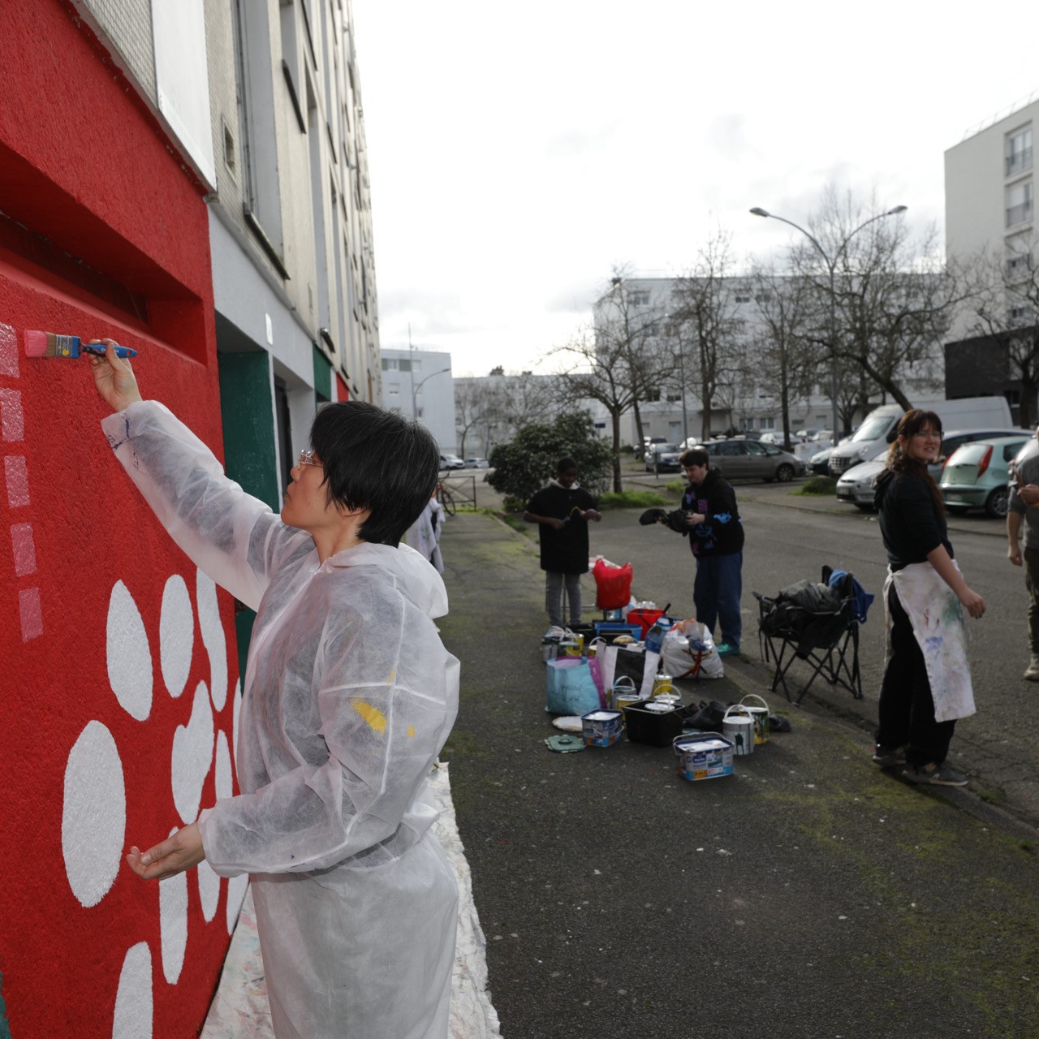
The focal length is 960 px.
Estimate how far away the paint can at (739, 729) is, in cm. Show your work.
Opposite edges: (737, 704), (740, 755)
Actual size ≈ 31.6 cm
Size in pixels = √((740 - 737)² + (755 - 704)²) = 51 px
Distance from the camera = focal length × actual size / size in pixels = 960 × 31.6 / 51 = 594.8 cm
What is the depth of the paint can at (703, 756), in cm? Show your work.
Opposite edges: (674, 753), (733, 753)
Actual size ≈ 33.7 cm
Size in pixels = 733 - 674 = 59 px
Distance from the camera = focal length × actual size / size in pixels = 960 × 33.7 / 59 = 548.3 cm
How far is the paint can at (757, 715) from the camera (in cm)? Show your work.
Opposite edges: (748, 694), (767, 741)
Actual size ≈ 33.2 cm
Size in pixels = √((767 - 748)² + (741 - 694)²) = 51 px
Distance from the camera = focal length × actual size / size in pixels = 960 × 33.2 / 51 = 624.9 cm
